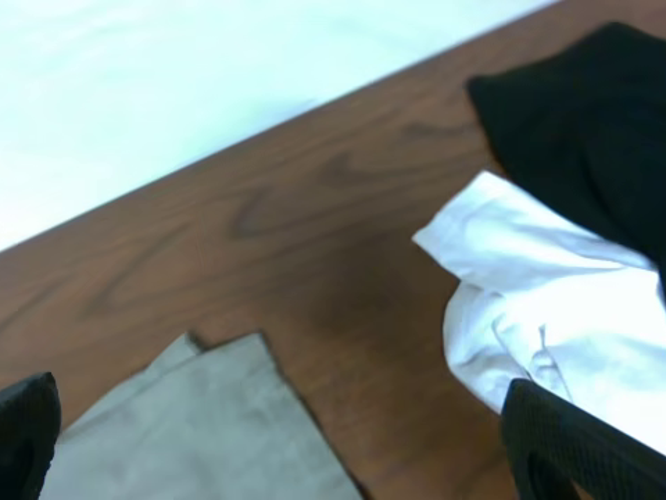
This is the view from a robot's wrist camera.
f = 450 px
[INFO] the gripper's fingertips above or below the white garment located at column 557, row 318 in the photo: below
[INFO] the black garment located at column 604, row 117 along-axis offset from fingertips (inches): 10.1
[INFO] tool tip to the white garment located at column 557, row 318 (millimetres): 226
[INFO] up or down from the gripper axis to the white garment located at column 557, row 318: down
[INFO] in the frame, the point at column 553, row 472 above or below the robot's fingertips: below
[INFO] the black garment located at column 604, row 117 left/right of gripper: right
